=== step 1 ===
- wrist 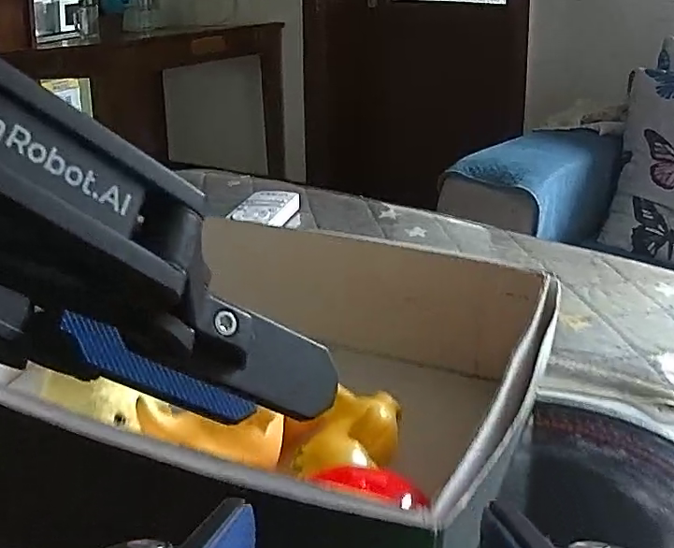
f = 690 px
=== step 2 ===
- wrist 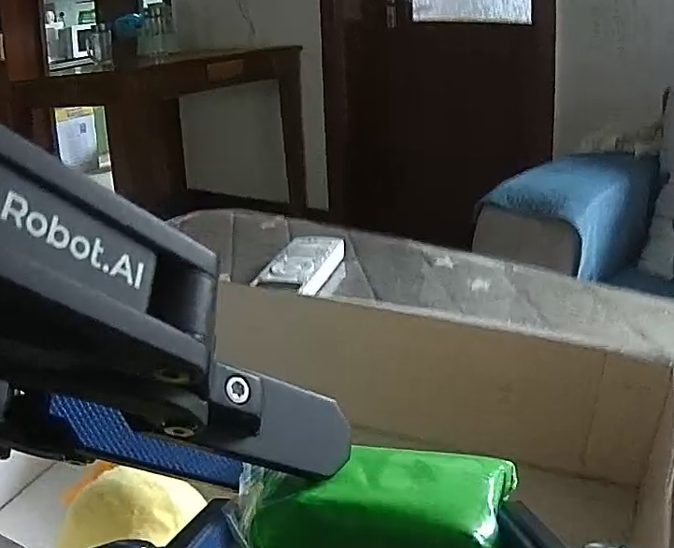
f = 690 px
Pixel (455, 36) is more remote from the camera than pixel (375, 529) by 210 cm.
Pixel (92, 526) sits 22 cm from the camera.
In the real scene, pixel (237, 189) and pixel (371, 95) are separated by 70 cm, point to point.
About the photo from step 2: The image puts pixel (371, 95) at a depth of 248 cm.
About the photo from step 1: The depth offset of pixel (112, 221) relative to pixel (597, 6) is -164 cm.
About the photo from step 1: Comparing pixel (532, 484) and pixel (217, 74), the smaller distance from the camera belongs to pixel (532, 484).
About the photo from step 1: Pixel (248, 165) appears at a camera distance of 278 cm.
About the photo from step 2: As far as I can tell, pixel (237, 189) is 284 cm from the camera.
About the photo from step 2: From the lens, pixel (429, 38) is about 228 cm away.
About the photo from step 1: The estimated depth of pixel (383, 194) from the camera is 256 cm.
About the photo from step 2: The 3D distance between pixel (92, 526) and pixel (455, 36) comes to 224 cm.
